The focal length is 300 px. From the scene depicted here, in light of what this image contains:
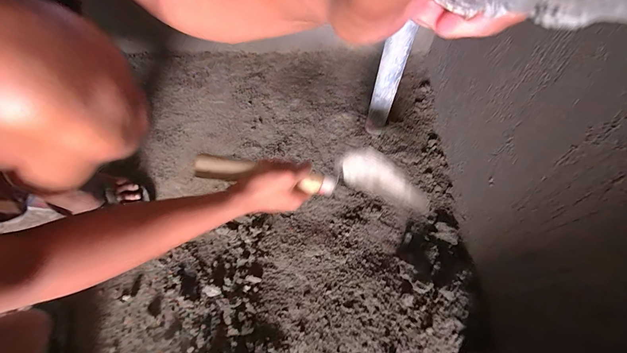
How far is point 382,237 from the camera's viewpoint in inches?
22.75

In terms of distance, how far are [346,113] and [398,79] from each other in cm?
19.2

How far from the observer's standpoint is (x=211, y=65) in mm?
793

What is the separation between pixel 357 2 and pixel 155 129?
70.0 cm

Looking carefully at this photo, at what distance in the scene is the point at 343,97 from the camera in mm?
733

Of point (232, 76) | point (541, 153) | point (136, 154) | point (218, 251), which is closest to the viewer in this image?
point (541, 153)

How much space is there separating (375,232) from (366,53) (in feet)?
1.496

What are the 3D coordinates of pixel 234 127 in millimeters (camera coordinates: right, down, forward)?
(-187, -115, 698)

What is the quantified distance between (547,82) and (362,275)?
39.6 cm

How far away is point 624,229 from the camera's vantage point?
277mm

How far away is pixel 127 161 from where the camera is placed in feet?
2.168

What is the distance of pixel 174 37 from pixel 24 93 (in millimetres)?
714

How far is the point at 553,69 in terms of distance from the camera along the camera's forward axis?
0.347 m

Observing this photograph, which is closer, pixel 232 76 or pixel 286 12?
pixel 286 12

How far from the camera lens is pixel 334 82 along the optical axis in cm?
75.4

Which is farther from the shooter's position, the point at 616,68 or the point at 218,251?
the point at 218,251

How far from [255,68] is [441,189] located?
21.58 inches

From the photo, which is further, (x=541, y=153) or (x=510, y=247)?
(x=510, y=247)

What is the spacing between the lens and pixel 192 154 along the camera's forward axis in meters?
0.672

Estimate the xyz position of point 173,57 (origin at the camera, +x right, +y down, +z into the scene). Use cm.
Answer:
(-37.9, -32.0, 79.7)

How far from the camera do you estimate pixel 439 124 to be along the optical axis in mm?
679

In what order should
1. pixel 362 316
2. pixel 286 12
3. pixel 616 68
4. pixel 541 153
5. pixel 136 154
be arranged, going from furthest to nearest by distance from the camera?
pixel 136 154
pixel 362 316
pixel 541 153
pixel 616 68
pixel 286 12

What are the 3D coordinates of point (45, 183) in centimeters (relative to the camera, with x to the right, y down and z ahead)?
(-25.8, 0.6, 28.4)
